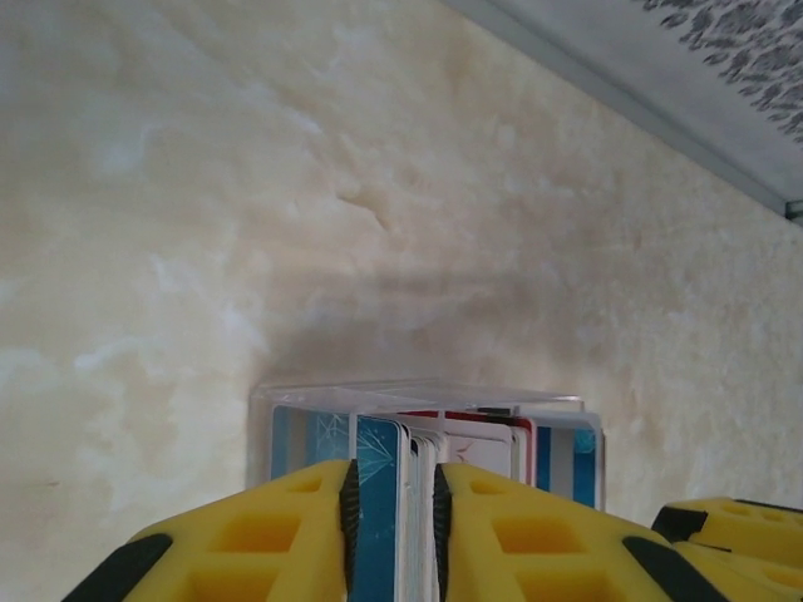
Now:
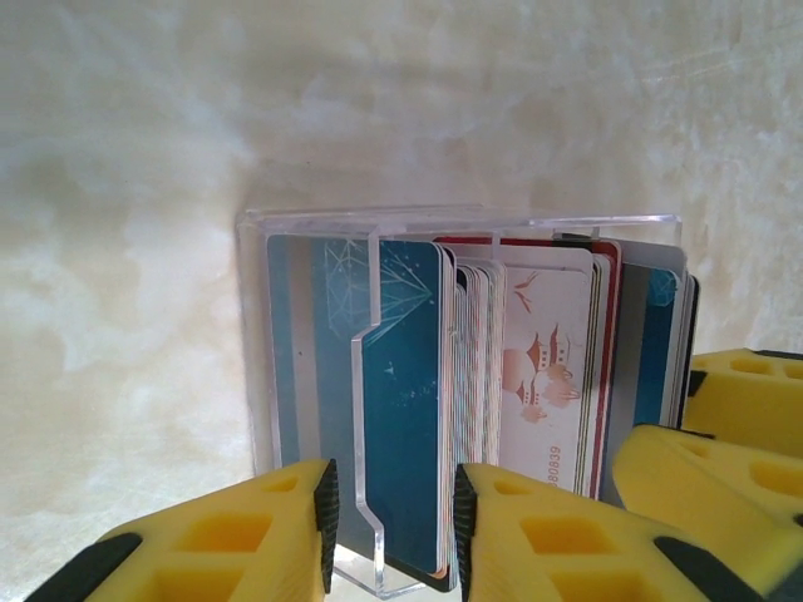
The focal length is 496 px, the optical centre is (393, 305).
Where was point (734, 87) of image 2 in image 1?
[642, 280]
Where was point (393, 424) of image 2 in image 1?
[362, 559]
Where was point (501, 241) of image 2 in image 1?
[446, 415]
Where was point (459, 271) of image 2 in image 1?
[413, 441]
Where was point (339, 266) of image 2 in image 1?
[327, 434]
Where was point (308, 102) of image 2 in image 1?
[310, 307]
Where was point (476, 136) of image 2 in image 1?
[434, 326]
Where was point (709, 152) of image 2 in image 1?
[628, 329]
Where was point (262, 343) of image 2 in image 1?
hidden
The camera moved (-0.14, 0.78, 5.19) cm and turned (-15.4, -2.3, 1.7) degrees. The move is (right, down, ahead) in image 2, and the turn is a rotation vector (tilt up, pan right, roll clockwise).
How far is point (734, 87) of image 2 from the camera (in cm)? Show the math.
Match in image 1: (642, 280)
Lens distortion: small
With the camera's turn undone = (642, 280) rotated by (15.4, 2.3, -1.7) degrees = (679, 130)
Disparity in x = 679 - 734 = -55 px
Pixels from centre = 679 - 393 = 286 px
Depth = (focal length · move right - pixels from centre · move ahead) / disparity = (496 · (-0.14) - 286 · 5.19) / (-55) = (-69.44 - 1484.34) / (-55) = -1553.78 / (-55) = 28.3 cm
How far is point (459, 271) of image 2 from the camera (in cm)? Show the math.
Match in image 1: (413, 441)
Lens distortion: small
With the camera's turn undone = (413, 441) rotated by (15.4, 2.3, -1.7) degrees = (434, 304)
Disparity in y = 304 - 271 = 33 px
Pixels from centre = 304 - 305 = -1 px
Depth = (focal length · move down - pixels from centre · move ahead) / disparity = (496 · 0.78 - (-1) · 5.19) / 33 = (386.88 - (-5.19)) / 33 = 392.07 / 33 = 11.9 cm
